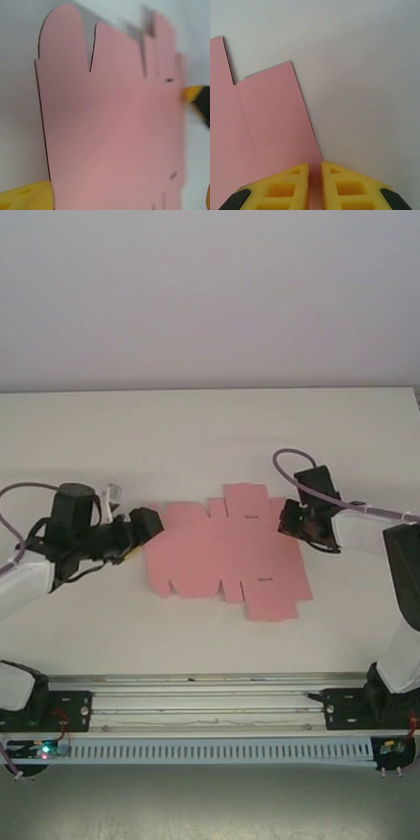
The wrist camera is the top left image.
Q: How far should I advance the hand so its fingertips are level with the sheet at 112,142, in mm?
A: Around 122 millimetres to go.
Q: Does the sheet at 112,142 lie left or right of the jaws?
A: Should be left.
